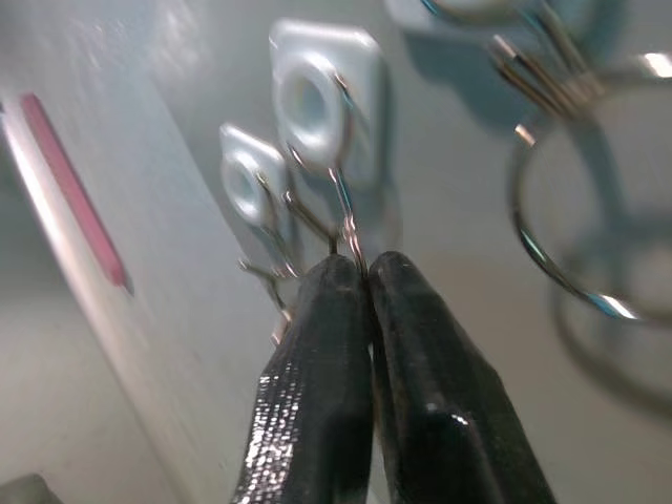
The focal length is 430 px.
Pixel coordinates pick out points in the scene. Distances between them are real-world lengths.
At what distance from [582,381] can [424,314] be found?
47mm

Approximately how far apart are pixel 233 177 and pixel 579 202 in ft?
0.422

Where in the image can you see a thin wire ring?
[344,214]

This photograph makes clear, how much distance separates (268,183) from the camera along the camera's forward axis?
0.507 feet

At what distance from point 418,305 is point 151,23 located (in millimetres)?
186

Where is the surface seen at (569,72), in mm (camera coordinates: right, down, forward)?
(37, -28, 68)

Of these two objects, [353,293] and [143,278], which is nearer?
[353,293]

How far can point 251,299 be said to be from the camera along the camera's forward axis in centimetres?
23.3

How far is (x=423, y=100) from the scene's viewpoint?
0.313 ft

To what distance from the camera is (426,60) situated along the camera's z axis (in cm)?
9.1

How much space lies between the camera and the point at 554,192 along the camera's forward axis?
79 millimetres

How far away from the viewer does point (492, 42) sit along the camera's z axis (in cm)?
7.5

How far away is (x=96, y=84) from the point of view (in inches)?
11.25

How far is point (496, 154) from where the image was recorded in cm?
8.5

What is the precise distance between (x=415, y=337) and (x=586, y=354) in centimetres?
4.6

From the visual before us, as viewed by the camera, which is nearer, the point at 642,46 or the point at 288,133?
the point at 642,46

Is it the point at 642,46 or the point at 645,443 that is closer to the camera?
the point at 642,46

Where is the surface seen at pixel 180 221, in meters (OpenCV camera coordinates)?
(-0.101, -0.017, 0.275)
